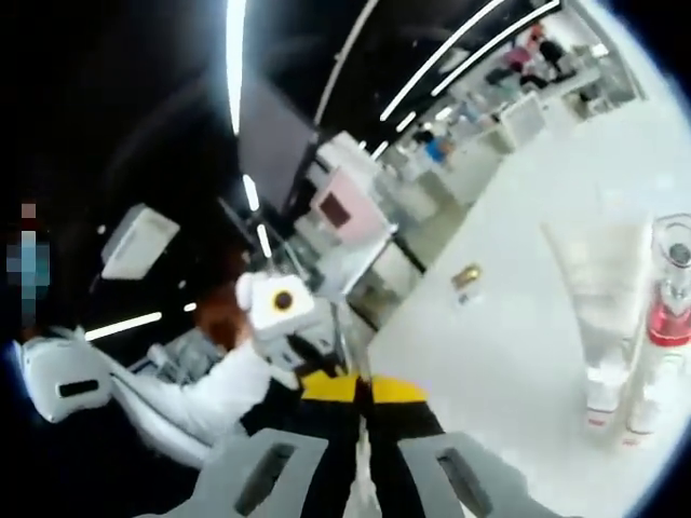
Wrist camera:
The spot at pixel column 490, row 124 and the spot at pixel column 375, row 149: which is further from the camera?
the spot at pixel column 375, row 149
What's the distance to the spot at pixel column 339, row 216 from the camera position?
31.3 in
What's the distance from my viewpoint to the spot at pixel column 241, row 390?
11.7 in
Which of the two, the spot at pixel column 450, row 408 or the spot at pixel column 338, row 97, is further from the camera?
the spot at pixel column 338, row 97
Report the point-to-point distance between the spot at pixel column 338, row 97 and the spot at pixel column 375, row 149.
57.5 in
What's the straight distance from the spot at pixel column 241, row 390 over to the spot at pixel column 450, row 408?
12.2 in
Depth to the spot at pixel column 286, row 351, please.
8.8 in
